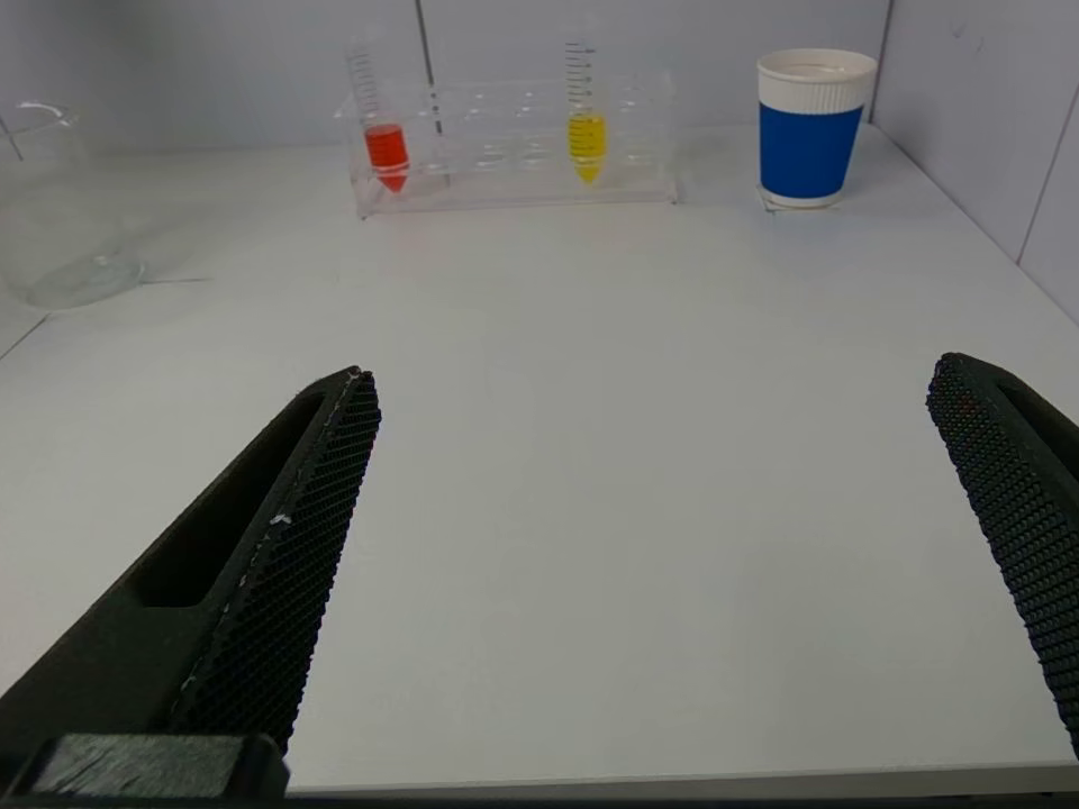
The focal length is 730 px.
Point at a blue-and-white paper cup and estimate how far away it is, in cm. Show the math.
Location: (814, 80)
Edges: (817, 48), (817, 207)
Size in pixels = 207 - 48 = 159 px
Physical size ≈ 10.9 cm
Distance from the camera = focal length × physical size / size in pixels = 730 × 10.9 / 159 = 50.0 cm
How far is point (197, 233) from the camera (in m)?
0.530
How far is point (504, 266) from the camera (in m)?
0.467
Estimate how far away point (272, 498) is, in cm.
9.3
